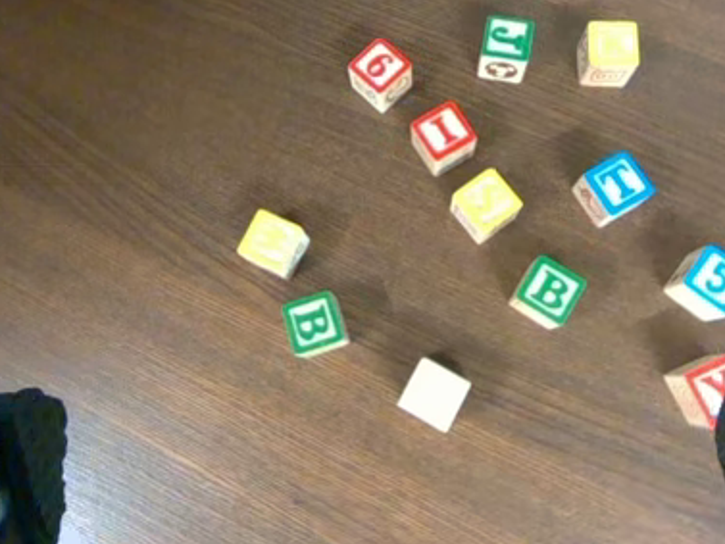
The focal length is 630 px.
the pale yellow cube seen at <275, 245> depth along approach from the fingertips: 251 millimetres
left or right from the jaws to the pale yellow cube seen at <275, 245>: left
left or right from the jaws to the red-edged block seen at <441, 131>: right
the green-lettered block seen at <314, 314> left-right relation to gripper: left
